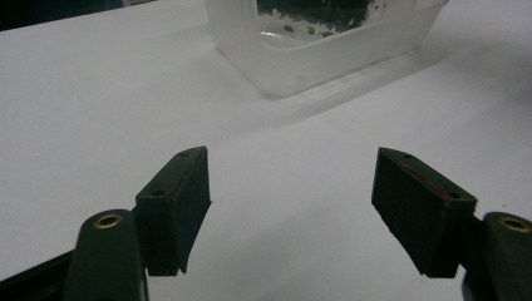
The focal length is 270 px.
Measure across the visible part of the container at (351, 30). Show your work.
Actual size ≈ 20.8 cm
Edge pixels: (220, 48), (412, 48)
Size in pixels = 412 − 220 = 192 px
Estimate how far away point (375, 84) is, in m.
0.260
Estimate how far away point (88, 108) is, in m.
0.228
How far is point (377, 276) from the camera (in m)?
0.143
